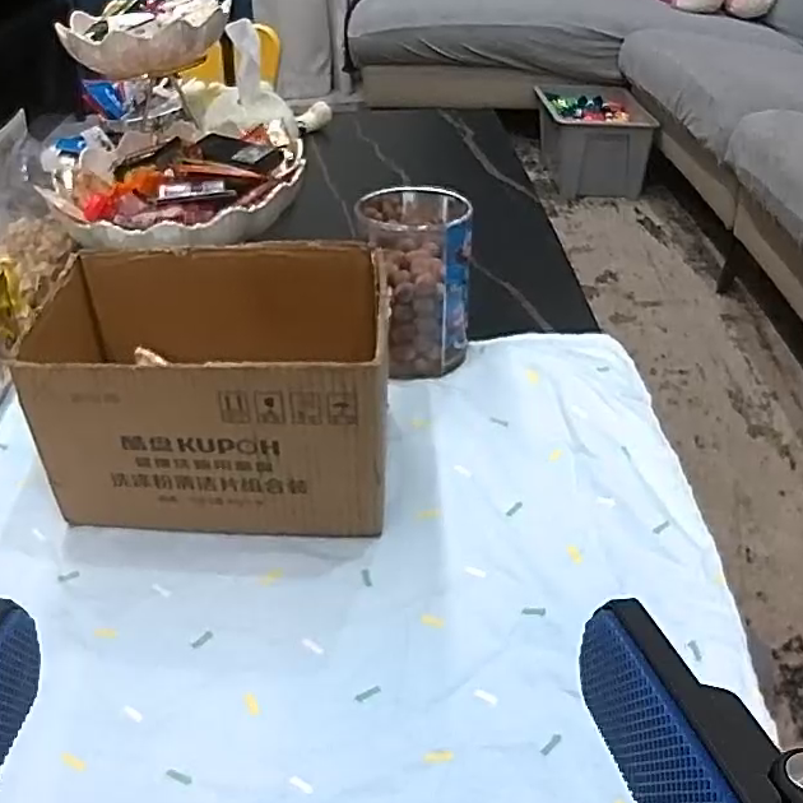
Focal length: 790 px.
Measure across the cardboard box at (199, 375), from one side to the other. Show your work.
True span: about 20.6 cm
Edge pixels: (199, 250), (199, 530)
Span in pixels = 530 - 250 = 280 px
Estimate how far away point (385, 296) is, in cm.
50.0
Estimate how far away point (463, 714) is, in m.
0.419
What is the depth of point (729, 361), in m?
1.306
